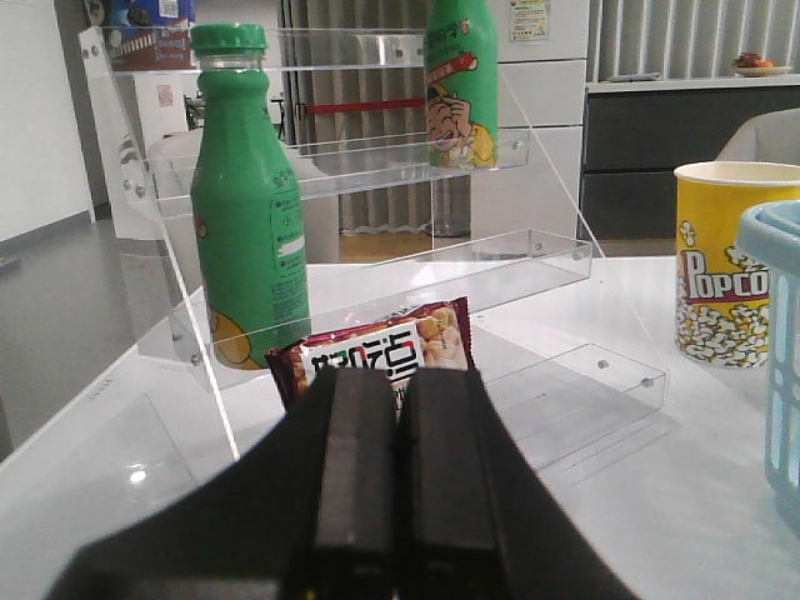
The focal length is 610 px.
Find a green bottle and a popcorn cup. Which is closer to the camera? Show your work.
Green bottle: at (251, 213), depth ~ 35.8 cm
Popcorn cup: at (725, 268), depth ~ 54.3 cm
Comparison: 35.8 < 54.3
Answer: green bottle
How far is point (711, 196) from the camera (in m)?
0.531
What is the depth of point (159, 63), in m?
0.451
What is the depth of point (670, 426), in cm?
48.6
